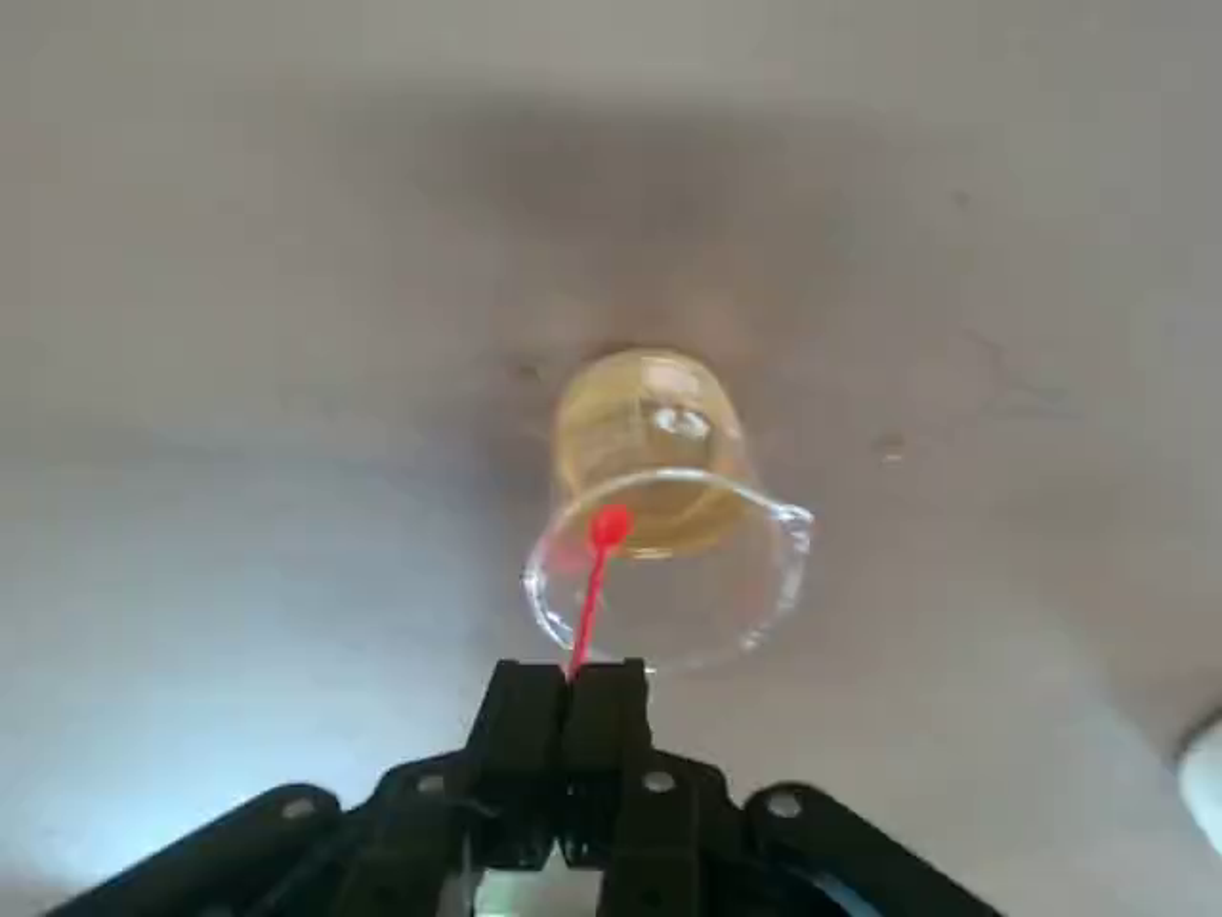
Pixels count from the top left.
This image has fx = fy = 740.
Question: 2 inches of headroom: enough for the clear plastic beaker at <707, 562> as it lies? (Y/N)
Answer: N

